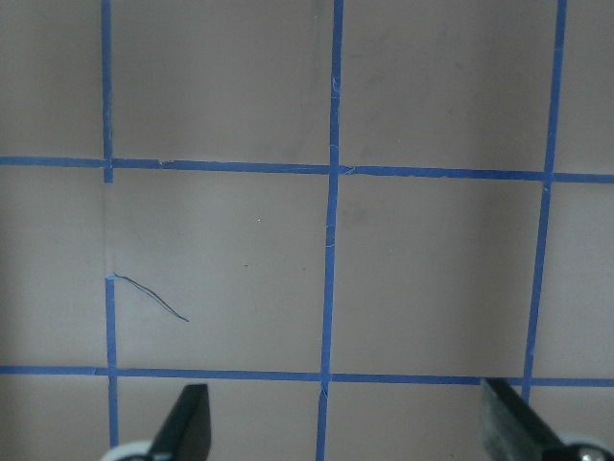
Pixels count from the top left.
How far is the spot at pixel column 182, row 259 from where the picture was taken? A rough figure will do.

It's 0.50 meters away.

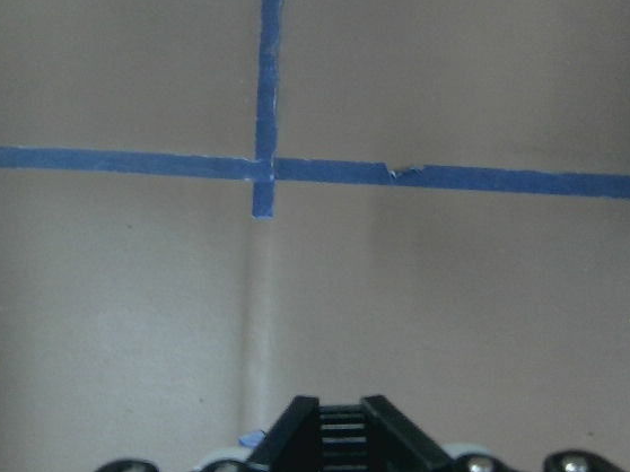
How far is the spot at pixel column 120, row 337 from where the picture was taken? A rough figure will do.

It's 0.25 meters away.

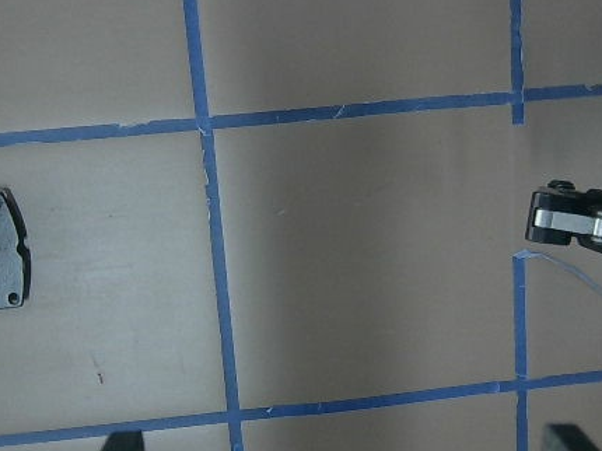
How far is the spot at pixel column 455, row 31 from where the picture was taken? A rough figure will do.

It's 0.49 meters away.

